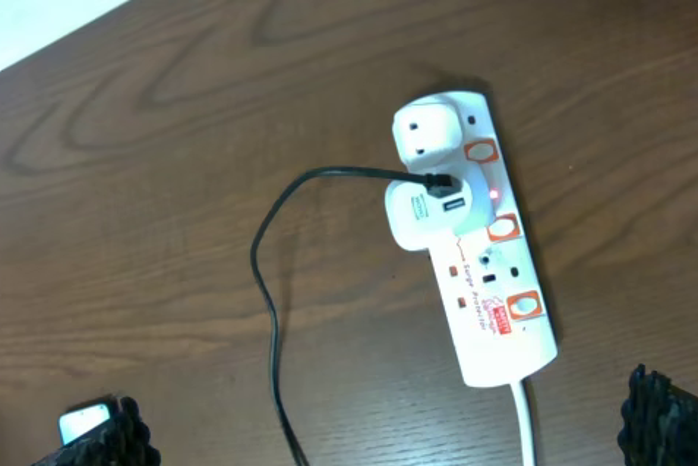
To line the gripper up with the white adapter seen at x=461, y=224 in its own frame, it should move 5.5 cm right and 3.1 cm down.
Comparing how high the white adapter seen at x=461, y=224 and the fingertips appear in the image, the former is higher.
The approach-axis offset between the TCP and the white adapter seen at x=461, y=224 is 20.9 cm.
